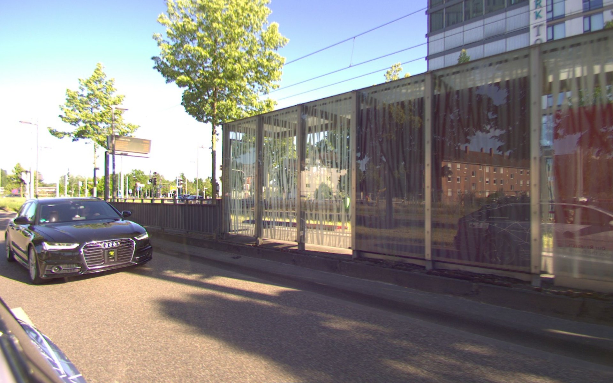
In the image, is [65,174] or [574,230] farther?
[65,174]

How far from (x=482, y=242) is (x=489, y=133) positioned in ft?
4.41

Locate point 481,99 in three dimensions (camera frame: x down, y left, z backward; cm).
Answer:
(-113, -231, -409)

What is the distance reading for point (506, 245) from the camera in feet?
12.7

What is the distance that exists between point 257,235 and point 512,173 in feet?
18.4

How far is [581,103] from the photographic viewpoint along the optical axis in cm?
346

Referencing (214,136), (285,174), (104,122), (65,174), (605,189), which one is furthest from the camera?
(65,174)

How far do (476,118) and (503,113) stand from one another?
31 centimetres

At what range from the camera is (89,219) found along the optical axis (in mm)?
7004

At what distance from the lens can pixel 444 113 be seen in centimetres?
440

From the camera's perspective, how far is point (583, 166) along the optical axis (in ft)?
11.4

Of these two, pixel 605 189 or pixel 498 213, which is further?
pixel 498 213

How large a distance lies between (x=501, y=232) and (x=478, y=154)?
99 cm

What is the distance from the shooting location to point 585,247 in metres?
3.43

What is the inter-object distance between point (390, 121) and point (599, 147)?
7.91 ft

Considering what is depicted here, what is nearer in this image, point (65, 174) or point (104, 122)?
point (104, 122)

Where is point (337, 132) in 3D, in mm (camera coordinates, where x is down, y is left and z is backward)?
(-945, -600, -5317)

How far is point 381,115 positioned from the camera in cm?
499

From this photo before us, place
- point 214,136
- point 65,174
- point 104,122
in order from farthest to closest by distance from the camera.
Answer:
point 65,174, point 104,122, point 214,136

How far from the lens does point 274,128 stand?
6458 mm

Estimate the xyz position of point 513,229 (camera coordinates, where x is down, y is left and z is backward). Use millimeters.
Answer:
(454, -2565, -3855)

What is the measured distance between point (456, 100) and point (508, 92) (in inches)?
23.5

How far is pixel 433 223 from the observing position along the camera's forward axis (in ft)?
14.2
